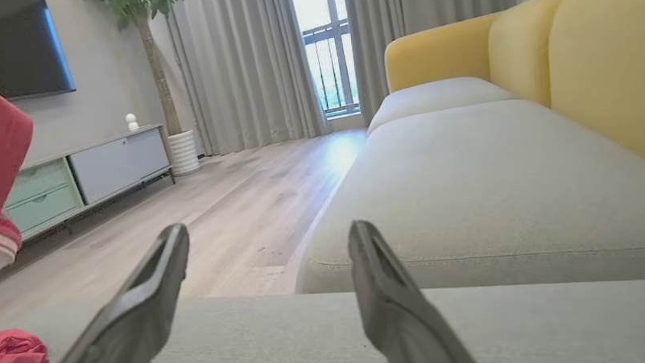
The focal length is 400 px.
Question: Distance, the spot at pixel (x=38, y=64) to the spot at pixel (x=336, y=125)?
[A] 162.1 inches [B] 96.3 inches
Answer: B

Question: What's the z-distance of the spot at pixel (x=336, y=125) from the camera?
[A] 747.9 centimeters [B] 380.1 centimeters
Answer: B

